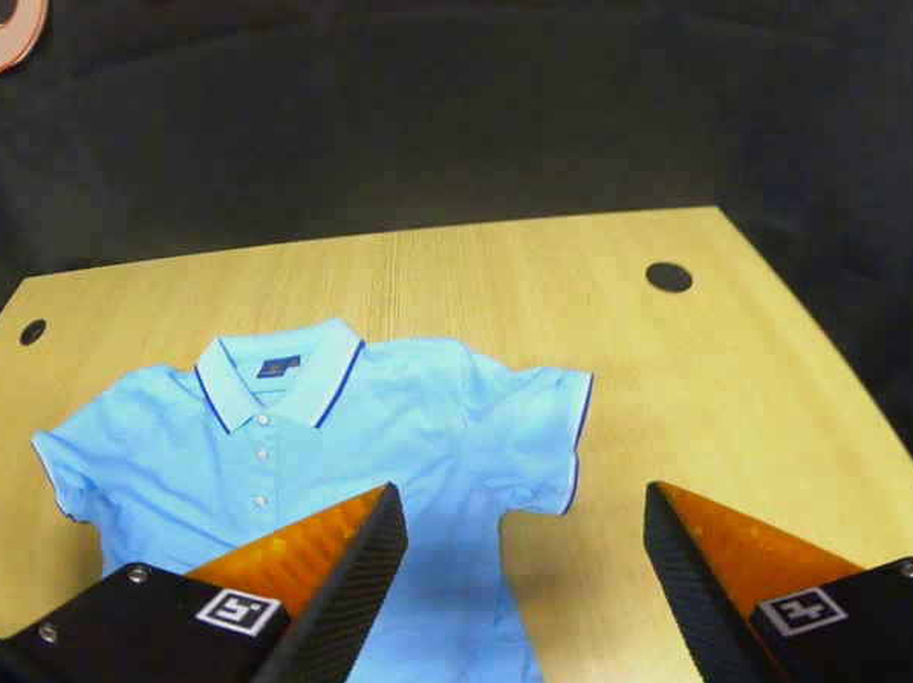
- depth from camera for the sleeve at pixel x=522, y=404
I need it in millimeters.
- About 380 mm
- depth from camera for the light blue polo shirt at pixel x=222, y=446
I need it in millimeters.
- About 332 mm
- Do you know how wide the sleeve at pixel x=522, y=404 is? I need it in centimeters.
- About 8.6 cm
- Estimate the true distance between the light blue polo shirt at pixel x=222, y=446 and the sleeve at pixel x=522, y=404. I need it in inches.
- About 10.0 in
